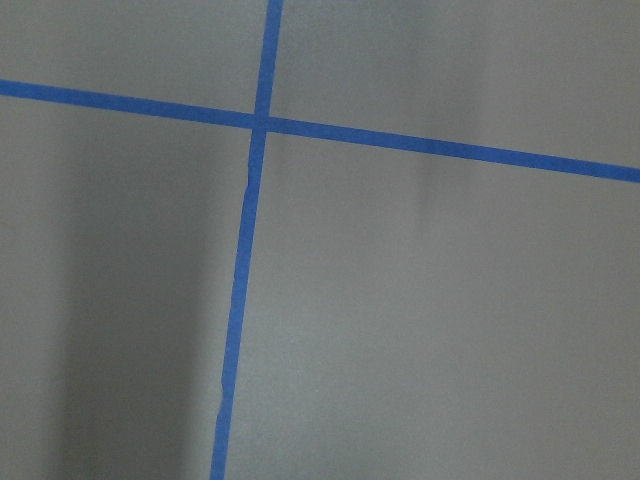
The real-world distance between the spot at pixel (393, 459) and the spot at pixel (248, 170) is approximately 9 inches.
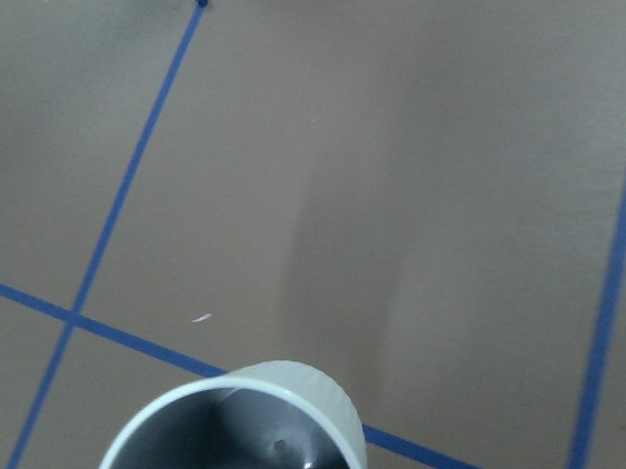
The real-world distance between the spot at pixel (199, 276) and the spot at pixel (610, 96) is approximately 13 inches.
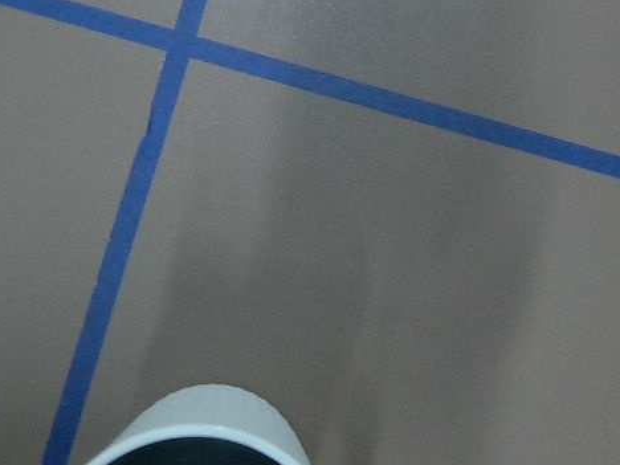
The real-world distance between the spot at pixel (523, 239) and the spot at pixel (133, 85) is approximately 7 inches.
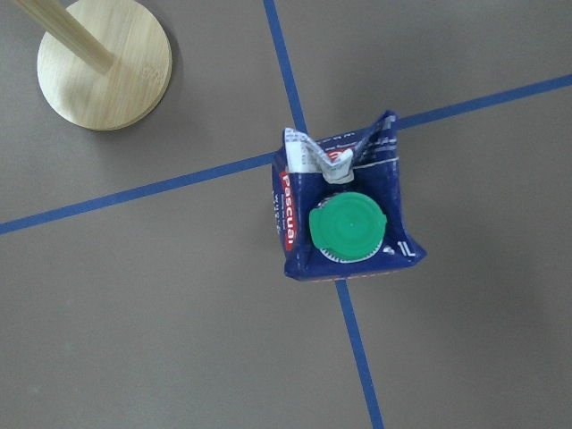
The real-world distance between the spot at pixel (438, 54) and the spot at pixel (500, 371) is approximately 12 inches.
